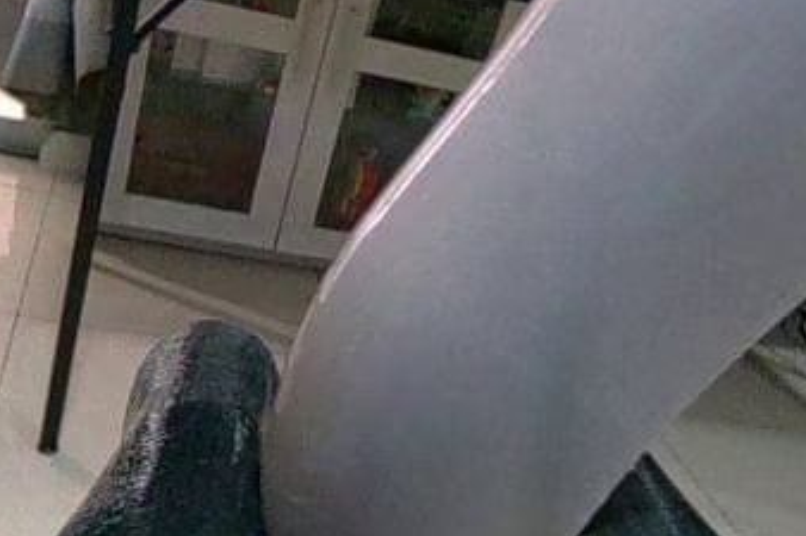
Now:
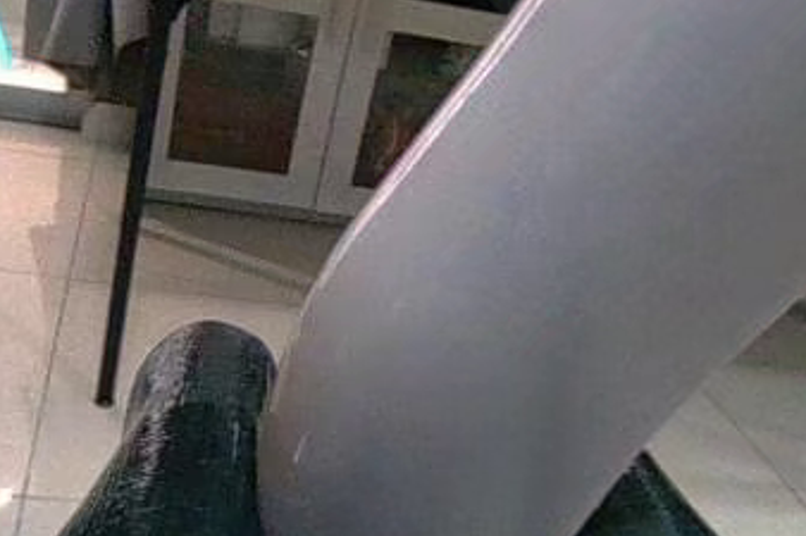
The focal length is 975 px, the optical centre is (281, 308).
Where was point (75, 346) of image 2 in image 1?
[20, 387]
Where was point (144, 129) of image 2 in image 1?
[98, 160]
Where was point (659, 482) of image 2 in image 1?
on the gripper
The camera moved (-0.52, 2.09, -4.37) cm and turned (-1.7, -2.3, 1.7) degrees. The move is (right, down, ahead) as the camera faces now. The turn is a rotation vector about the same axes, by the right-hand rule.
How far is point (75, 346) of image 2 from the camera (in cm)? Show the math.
Same point in image 1: (20, 387)
Lens distortion: small
With the camera's turn undone = (20, 387) rotated by (1.7, 2.3, -1.7) degrees = (64, 364)
Shift in y = 364 - 346 = 18 px
Pixels from centre = 364 - 308 = 56 px
Depth = (focal length * move down - pixels from centre * move ahead) / shift = (975 * 2.09 - 56 * (-4.37)) / 18 = (2037.75 - (-244.72)) / 18 = 2282.47 / 18 = 126.8 cm
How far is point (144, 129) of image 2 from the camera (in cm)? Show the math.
Same point in image 1: (98, 160)
Lens distortion: small
With the camera's turn undone = (98, 160) rotated by (1.7, 2.3, -1.7) degrees = (133, 136)
Shift in x = 133 - 144 = -11 px
Pixels from centre = 133 - 281 = -148 px
Depth = (focal length * move right - pixels from centre * move ahead) / shift = (975 * (-0.52) - (-148) * (-4.37)) / (-11) = (-507 - 646.76) / (-11) = -1153.76 / (-11) = 104.9 cm
